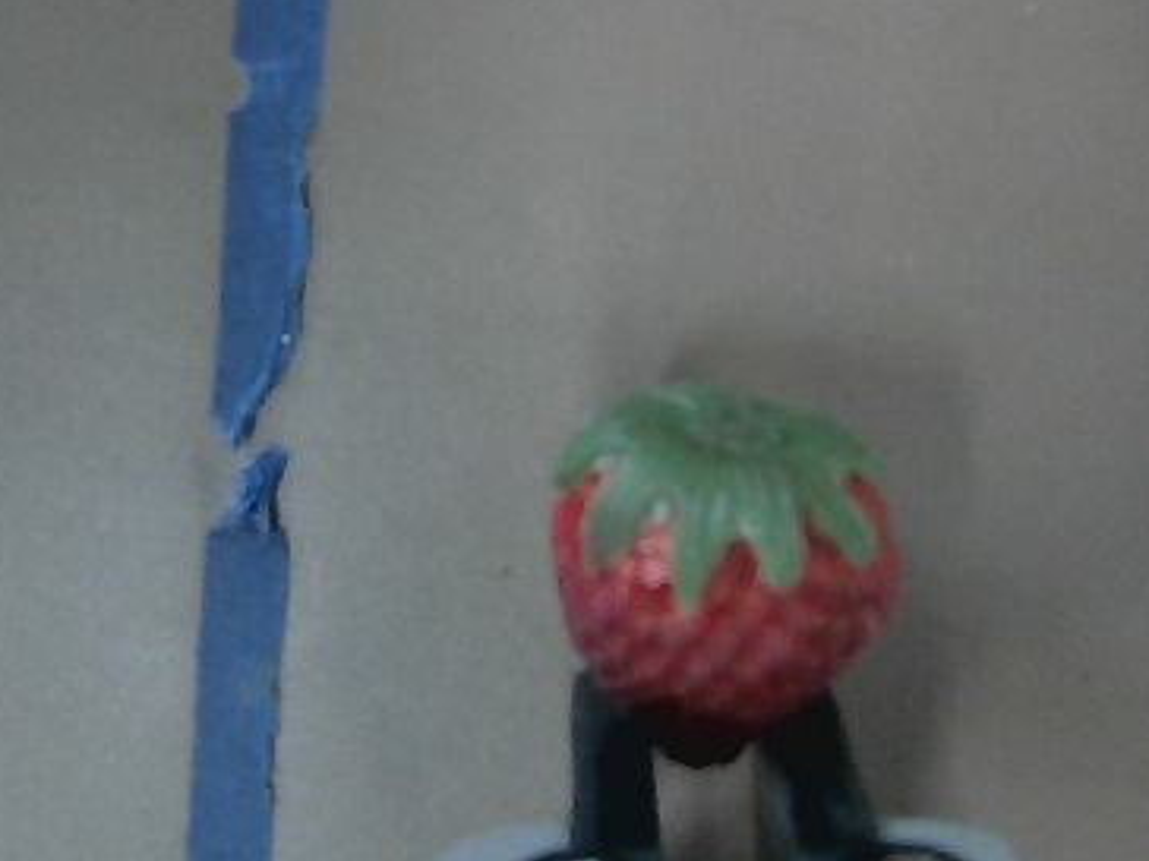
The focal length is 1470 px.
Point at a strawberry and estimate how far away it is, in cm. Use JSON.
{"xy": [727, 562], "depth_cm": 12.7}
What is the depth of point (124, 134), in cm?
15.8
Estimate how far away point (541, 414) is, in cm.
15.8
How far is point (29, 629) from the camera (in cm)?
16.4
